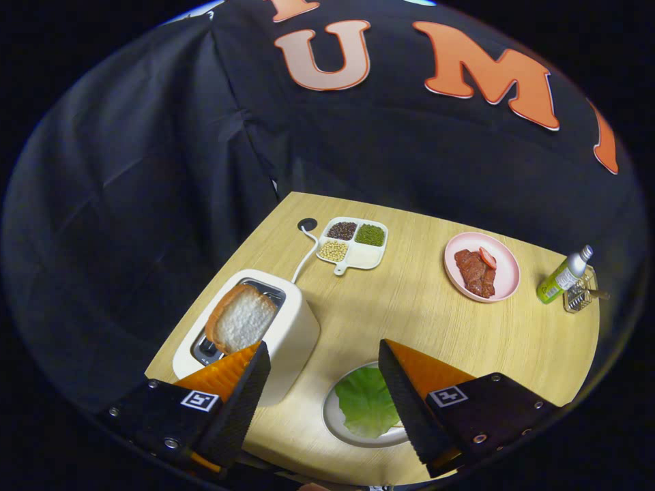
- depth reading for point (357, 398): 261 mm
- camera-to-green leaf distance: 255 mm
- white toaster pixel: (290, 327)
- distance camera to point (266, 198): 947 mm
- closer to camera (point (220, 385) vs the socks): no socks in this image
- pixel of the pink plate: (508, 276)
